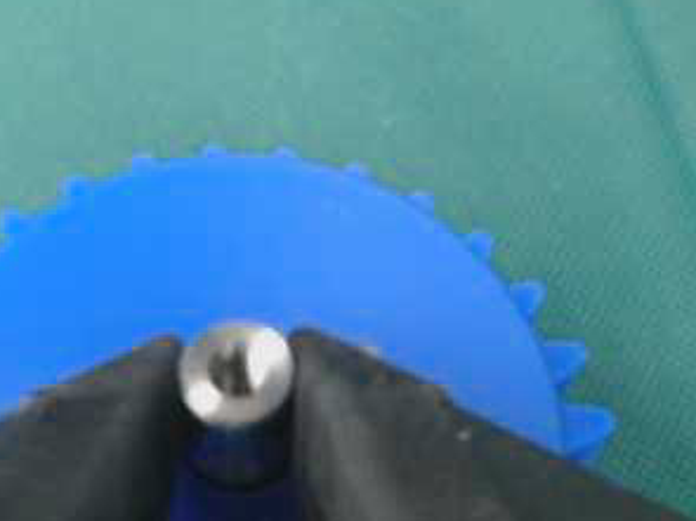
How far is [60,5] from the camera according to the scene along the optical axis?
221 mm

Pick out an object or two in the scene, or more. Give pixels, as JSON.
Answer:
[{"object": "silvery shaft", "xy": [239, 371]}, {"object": "gear", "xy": [201, 248]}]

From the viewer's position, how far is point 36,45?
0.218 meters

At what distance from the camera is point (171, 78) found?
215 mm

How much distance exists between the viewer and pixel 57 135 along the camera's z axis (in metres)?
0.209

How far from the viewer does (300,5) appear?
222 mm
